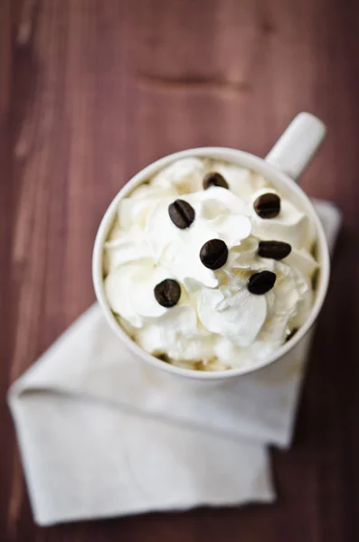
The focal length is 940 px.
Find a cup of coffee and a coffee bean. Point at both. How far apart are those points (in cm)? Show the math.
Cup of coffee: at (215, 257), depth: about 30.0 cm
Coffee bean: at (274, 249), depth: about 31.3 cm
Difference in the image plane: about 2.0 cm
Depth difference = 31.3 - 30.0 = 1.3 cm
Total distance = sqrt(difference in the image plane^2 + depth difference^2) = sqrt(2.0^2 + 1.3^2) = 2.4 cm
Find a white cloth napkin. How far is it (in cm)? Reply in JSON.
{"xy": [146, 426], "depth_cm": 39.5}
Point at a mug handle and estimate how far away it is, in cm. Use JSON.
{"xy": [297, 144], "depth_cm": 33.8}
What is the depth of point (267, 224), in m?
0.318
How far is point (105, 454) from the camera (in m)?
0.394
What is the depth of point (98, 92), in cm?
41.5
